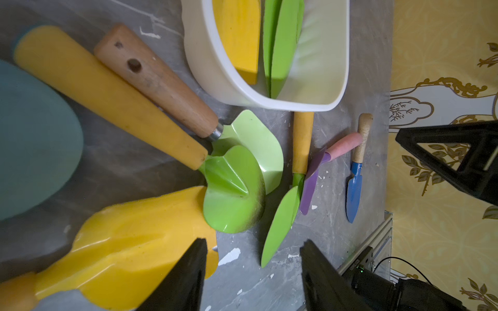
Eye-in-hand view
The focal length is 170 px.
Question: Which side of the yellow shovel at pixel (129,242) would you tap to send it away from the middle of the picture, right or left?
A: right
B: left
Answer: A: right

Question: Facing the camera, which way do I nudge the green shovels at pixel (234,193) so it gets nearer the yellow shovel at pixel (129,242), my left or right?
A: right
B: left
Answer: A: right

